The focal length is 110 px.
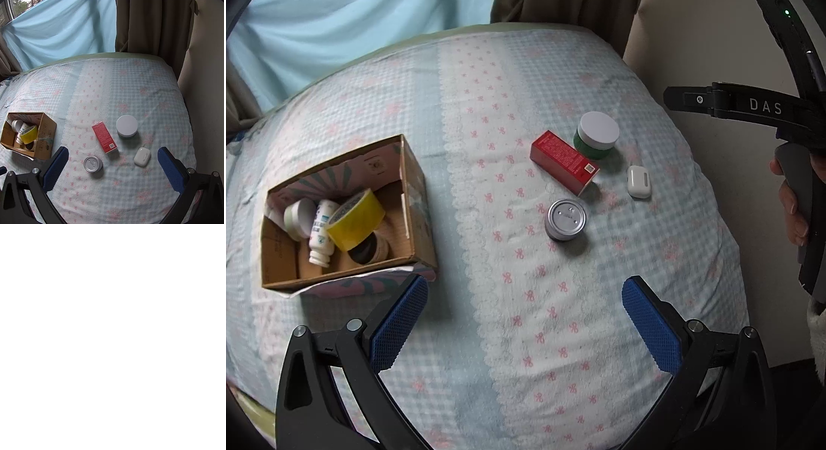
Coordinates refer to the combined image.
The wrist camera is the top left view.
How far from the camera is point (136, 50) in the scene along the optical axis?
2.045ft

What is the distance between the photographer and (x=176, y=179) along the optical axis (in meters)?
0.063

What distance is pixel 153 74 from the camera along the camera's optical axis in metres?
0.488

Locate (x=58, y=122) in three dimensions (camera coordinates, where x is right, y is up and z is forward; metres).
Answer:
(-0.229, -0.042, 0.412)

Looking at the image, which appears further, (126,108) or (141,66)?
(141,66)

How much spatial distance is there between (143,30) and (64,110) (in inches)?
24.78

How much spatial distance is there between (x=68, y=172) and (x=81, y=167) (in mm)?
58

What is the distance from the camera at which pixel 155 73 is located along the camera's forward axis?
0.494 metres

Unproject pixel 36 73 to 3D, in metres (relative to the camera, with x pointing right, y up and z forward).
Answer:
(-0.606, 0.321, 0.650)

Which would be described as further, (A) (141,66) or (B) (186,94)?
(B) (186,94)

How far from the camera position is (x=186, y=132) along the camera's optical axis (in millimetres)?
331

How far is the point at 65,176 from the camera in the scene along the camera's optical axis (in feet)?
0.972

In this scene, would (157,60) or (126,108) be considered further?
(157,60)

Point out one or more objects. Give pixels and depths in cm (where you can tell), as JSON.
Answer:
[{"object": "bed", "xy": [112, 86], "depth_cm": 47.1}, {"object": "white earbud case", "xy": [142, 157], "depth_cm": 29.4}, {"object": "silver tin", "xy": [92, 163], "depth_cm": 28.7}, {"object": "white lid", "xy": [127, 126], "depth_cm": 31.9}, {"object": "cardboard box", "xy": [45, 132], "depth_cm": 33.0}, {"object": "blue curtain", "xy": [60, 29]}]

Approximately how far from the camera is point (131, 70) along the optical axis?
51.5 cm

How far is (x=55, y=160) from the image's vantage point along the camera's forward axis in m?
0.080

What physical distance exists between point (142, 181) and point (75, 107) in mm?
382

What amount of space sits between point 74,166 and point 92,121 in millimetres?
182
